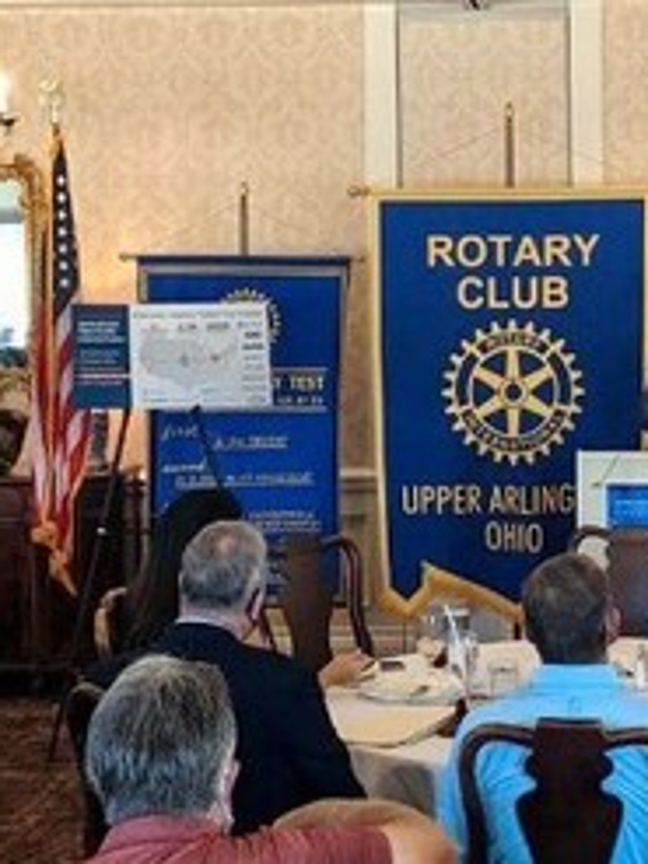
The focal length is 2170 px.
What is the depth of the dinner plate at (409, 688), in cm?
478.1
